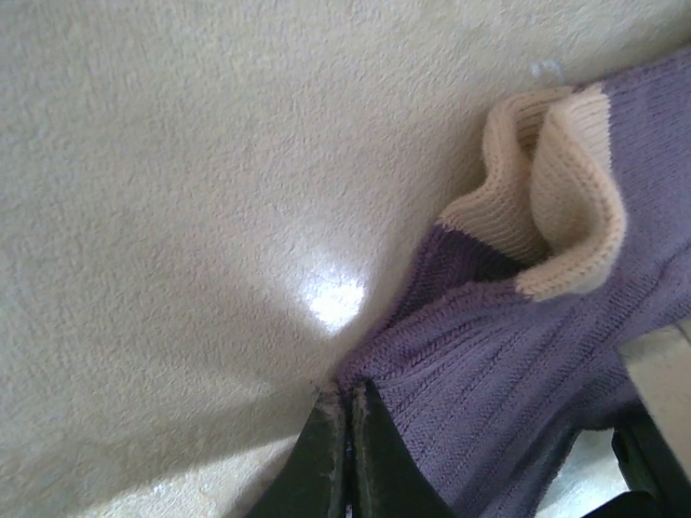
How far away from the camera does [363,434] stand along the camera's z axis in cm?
6.8

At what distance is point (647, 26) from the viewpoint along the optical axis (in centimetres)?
9.7

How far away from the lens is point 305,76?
0.072 m

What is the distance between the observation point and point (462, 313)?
0.289 ft

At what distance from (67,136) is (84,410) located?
0.048 meters

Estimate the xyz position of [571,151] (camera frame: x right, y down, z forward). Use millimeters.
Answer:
(41, -19, 75)

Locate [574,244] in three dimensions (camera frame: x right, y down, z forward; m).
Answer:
(0.045, -0.002, 0.081)

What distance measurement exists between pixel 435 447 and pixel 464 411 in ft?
0.038

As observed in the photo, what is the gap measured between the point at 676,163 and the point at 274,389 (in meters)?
0.111

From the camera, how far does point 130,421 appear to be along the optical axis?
0.263 feet

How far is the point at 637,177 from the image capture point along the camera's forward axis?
10.0 cm

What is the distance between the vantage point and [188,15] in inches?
2.47

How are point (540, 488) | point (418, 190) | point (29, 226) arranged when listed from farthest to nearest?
point (540, 488)
point (418, 190)
point (29, 226)

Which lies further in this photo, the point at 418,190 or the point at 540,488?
the point at 540,488

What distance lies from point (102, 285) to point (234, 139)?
0.109 feet

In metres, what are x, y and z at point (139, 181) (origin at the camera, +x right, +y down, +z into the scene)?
(-0.033, -0.012, 0.068)

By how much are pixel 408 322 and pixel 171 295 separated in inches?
1.87

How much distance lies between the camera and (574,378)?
116mm

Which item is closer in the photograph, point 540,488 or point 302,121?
point 302,121

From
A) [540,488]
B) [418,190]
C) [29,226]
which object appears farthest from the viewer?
[540,488]

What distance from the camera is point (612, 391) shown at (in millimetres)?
117

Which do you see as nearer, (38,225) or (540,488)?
(38,225)
